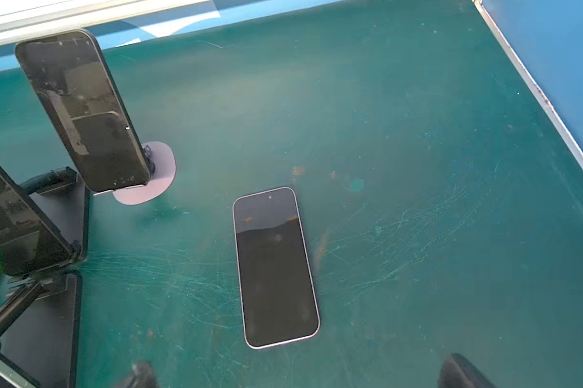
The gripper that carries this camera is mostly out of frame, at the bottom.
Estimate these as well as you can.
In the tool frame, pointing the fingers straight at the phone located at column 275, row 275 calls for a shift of 1.3 cm left and 12.8 cm down.
